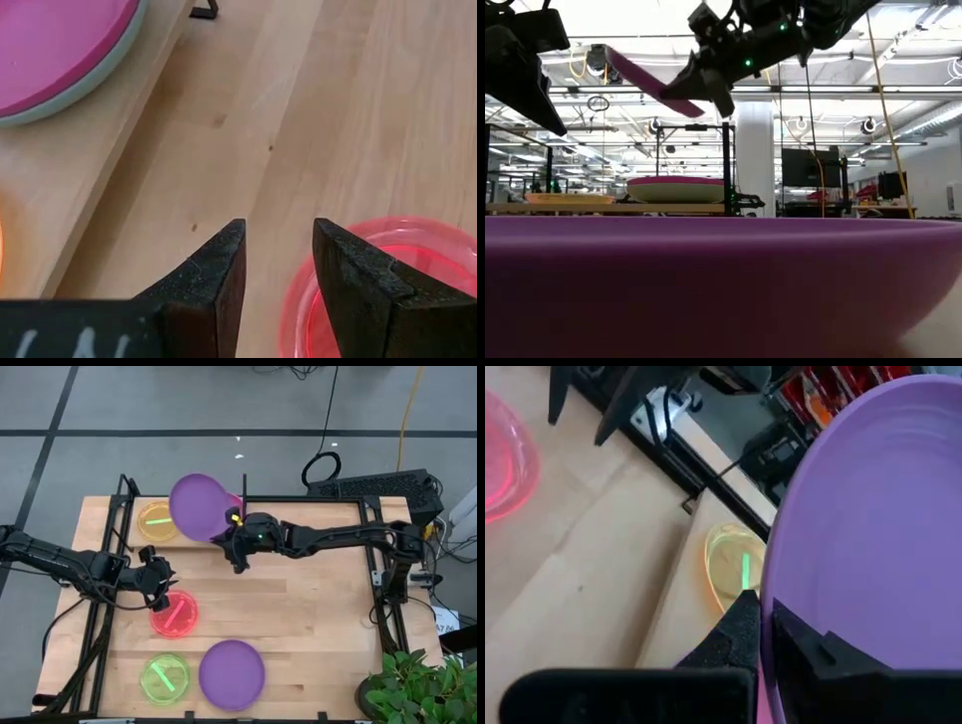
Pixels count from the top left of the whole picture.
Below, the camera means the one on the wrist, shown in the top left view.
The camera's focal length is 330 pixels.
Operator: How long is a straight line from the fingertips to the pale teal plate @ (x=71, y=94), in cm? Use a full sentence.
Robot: The gap from the gripper tips to the pale teal plate @ (x=71, y=94) is around 17.6 cm.
